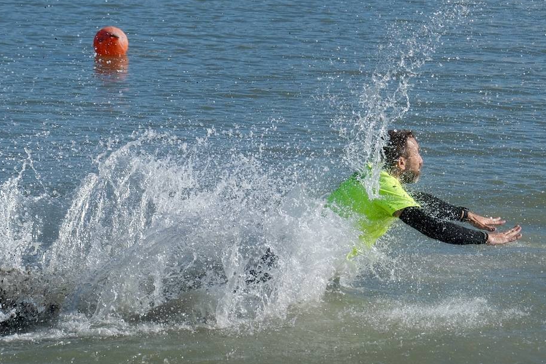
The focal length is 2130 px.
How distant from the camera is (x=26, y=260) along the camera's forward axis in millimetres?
18554

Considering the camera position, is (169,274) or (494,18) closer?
(169,274)

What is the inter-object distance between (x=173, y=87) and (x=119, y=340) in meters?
14.2

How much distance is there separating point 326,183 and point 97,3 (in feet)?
52.9

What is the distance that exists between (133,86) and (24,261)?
11570mm

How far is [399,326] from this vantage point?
16236 millimetres

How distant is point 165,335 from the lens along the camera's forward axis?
15.7m

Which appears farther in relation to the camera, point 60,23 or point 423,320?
point 60,23

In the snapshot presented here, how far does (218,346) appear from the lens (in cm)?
1541

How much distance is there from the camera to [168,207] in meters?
18.7

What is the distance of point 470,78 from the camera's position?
30.0 m

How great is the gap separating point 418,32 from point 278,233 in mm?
18270

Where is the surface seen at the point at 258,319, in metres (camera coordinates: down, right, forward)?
(1.06, -0.11, 16.40)

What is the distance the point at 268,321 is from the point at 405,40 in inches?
699

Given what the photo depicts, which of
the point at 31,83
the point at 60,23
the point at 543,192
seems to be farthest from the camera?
the point at 60,23

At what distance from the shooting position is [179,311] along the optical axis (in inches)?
648

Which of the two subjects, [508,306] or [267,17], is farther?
[267,17]

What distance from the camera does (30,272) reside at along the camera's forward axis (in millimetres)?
16710

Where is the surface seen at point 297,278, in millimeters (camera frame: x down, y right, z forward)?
(761, 193, 16733)

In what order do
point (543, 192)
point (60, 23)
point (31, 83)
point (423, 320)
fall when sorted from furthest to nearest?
point (60, 23) → point (31, 83) → point (543, 192) → point (423, 320)

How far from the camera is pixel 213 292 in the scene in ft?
54.1

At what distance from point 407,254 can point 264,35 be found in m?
14.7

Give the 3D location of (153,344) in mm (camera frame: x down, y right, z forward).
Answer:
(1176, -860, 15400)
